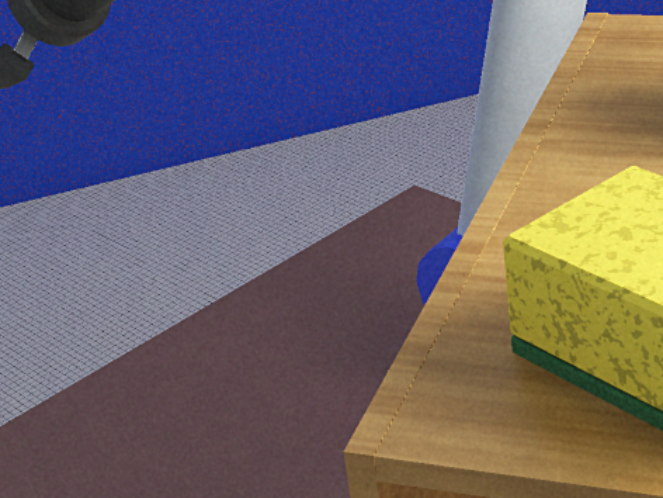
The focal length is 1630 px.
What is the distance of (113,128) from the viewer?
2955 mm

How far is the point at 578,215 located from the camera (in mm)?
477

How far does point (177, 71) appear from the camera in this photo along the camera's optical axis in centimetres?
293.7

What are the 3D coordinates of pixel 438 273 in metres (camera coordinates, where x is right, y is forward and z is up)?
(0.073, 1.119, -0.017)

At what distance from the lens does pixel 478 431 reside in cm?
46.3

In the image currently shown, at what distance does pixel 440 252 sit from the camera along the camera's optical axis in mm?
1109

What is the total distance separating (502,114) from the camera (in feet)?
3.385

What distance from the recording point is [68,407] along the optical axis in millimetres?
1267

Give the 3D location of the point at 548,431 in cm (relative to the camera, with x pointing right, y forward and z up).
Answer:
(6.0, 45.9, -5.1)

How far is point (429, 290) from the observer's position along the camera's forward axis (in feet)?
3.718

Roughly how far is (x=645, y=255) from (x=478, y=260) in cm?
9.4

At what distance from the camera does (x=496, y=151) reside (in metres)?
1.050

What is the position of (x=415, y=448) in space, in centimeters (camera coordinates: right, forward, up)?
(2.3, 45.9, -5.6)
